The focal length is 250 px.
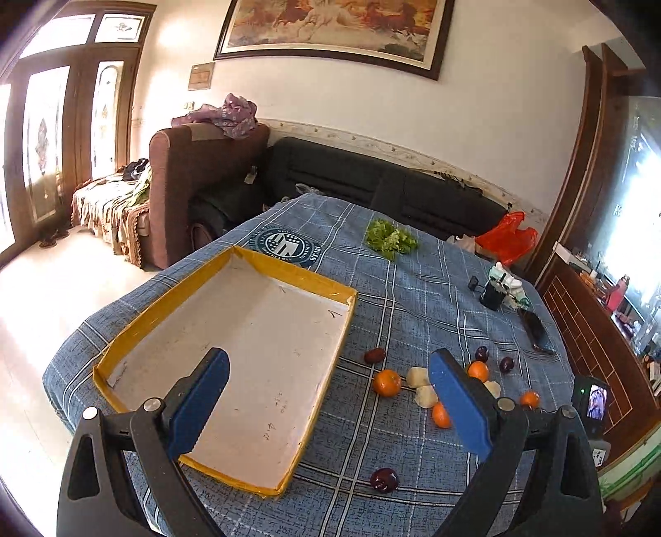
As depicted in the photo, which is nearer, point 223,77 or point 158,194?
point 158,194

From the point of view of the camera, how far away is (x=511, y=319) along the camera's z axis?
1.590ft

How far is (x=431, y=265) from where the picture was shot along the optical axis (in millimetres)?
624

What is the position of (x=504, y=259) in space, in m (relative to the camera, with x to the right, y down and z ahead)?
(0.964, -0.104, 1.162)

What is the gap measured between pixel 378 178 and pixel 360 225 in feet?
3.196

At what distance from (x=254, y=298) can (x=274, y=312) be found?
1.62 inches

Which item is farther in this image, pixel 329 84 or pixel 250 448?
pixel 329 84

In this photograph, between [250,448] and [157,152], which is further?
[157,152]

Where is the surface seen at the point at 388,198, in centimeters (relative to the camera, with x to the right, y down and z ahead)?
(37.2, -49.8, 152.0)

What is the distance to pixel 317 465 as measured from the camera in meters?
0.201

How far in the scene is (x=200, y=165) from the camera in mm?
1202

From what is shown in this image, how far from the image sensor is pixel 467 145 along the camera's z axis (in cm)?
140.9

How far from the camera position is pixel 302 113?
63.98 inches

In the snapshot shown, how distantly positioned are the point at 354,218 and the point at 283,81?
5.259 ft

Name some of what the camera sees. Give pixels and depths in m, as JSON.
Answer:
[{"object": "big yellow-edged tray", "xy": [289, 277], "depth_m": 0.414}]

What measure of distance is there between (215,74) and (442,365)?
259.1cm

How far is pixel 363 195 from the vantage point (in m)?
1.562

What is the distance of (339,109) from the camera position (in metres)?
1.545
